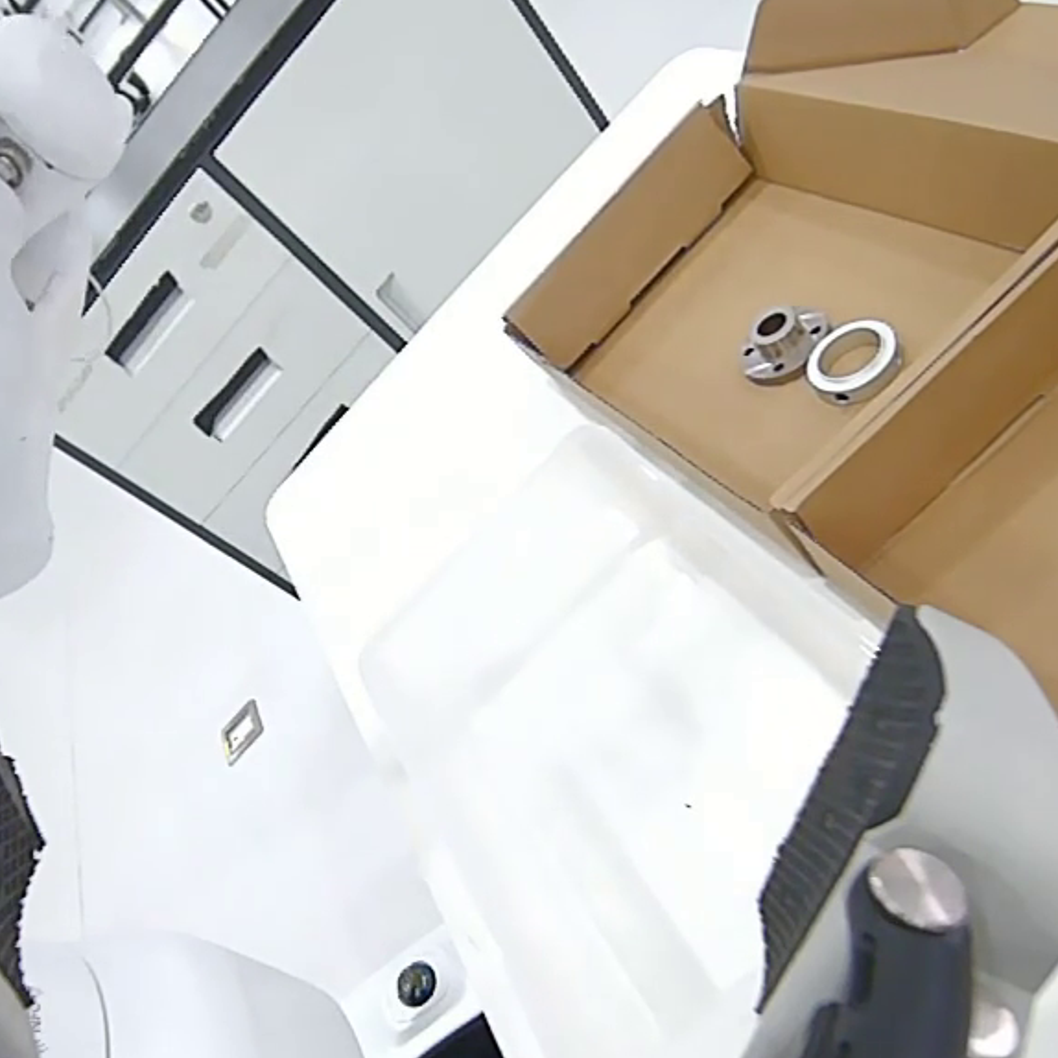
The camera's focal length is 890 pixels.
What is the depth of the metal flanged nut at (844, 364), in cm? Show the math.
Real size ≈ 5.7 cm
Edge pixels: (812, 386), (893, 332)
Size in pixels = √((893 − 812)² + (386 − 332)²) = 97 px
Depth = focal length × real size ÷ size in pixels = 890 × 5.7 ÷ 97 = 52.3 cm
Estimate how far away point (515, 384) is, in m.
0.715
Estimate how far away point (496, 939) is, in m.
0.495
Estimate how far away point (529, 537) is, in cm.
62.5
